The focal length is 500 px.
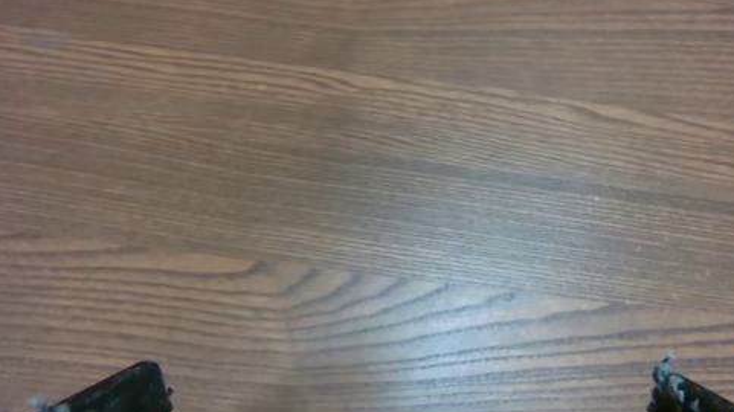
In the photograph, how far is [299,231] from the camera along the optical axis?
0.362 meters

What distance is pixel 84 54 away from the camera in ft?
1.364

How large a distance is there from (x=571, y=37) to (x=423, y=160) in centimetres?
17.6

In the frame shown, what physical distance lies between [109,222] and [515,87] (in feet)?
1.060

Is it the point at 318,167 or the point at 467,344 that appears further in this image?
the point at 318,167

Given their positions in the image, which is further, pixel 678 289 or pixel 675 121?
pixel 675 121

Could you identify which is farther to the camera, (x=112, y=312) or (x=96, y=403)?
(x=112, y=312)

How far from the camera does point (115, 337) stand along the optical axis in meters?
0.341

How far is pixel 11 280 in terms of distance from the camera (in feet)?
1.168

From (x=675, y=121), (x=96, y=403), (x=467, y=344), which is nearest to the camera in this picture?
(x=96, y=403)

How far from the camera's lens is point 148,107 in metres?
0.398

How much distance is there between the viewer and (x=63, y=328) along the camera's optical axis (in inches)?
13.54

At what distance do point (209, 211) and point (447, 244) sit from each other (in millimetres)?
173

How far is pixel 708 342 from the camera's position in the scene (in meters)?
0.327

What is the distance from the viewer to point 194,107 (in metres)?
0.398

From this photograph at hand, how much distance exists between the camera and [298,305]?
0.344m

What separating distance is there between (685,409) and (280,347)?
11.30 inches

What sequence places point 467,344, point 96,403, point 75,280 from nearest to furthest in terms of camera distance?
point 96,403 < point 467,344 < point 75,280

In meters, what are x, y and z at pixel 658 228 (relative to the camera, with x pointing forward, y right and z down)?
(0.355, 0.222, 0.017)

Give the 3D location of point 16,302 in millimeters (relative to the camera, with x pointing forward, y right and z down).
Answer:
(351, -233, 65)

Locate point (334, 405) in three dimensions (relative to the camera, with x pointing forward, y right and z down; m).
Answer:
(0.322, -0.020, 0.130)

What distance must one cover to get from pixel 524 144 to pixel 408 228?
115 millimetres

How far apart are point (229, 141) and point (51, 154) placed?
0.422ft
